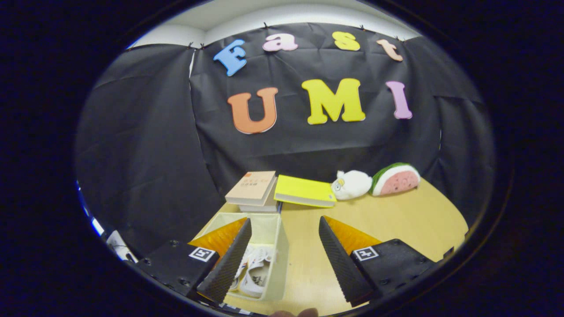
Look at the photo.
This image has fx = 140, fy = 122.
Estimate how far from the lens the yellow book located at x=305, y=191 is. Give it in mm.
597 mm

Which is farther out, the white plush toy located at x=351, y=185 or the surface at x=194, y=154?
The surface at x=194, y=154

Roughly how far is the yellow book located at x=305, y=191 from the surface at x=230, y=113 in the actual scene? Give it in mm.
688 mm

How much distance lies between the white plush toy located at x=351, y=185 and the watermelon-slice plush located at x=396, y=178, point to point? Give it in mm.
228 mm

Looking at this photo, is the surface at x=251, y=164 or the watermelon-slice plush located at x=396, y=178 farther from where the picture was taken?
The surface at x=251, y=164

